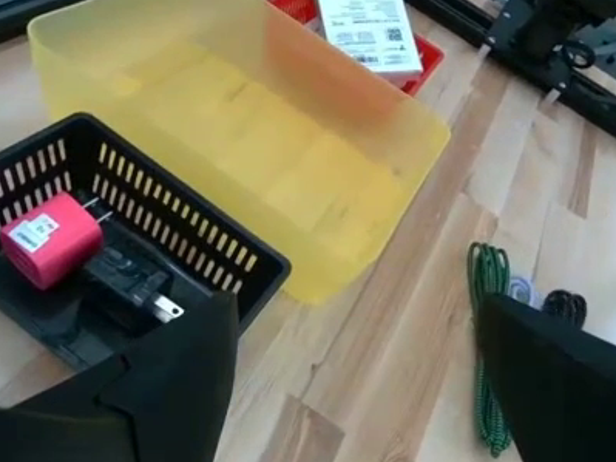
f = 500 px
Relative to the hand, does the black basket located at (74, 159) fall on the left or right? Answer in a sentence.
To bring the tool in line with the black basket located at (74, 159), nudge it left.
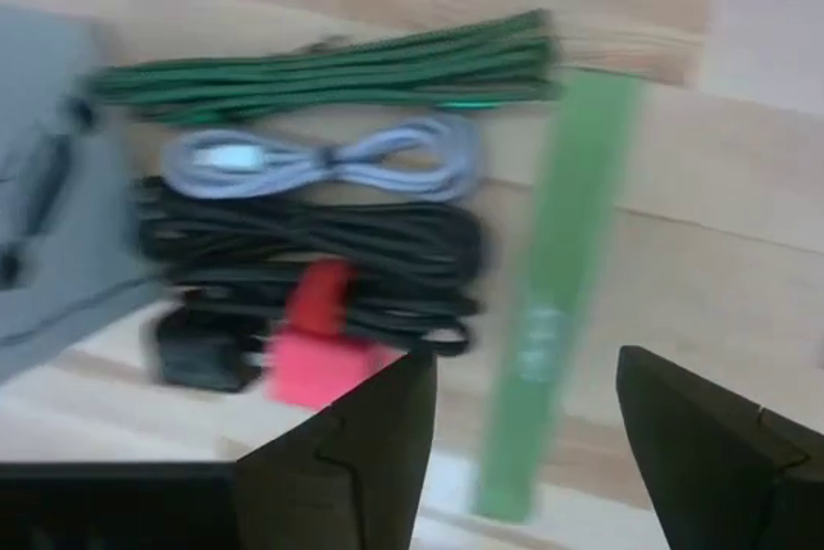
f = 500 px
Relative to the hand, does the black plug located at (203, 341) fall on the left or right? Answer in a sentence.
To bring the tool in line with the black plug located at (203, 341), nudge it left.
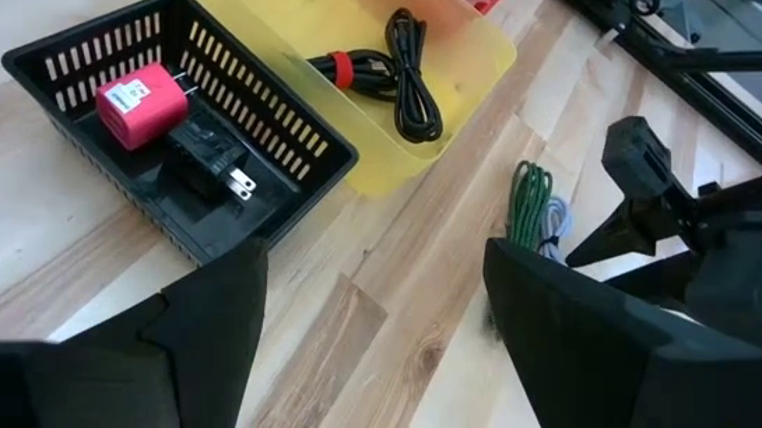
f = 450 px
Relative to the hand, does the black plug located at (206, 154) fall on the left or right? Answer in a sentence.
To bring the tool in line with the black plug located at (206, 154), nudge it left.
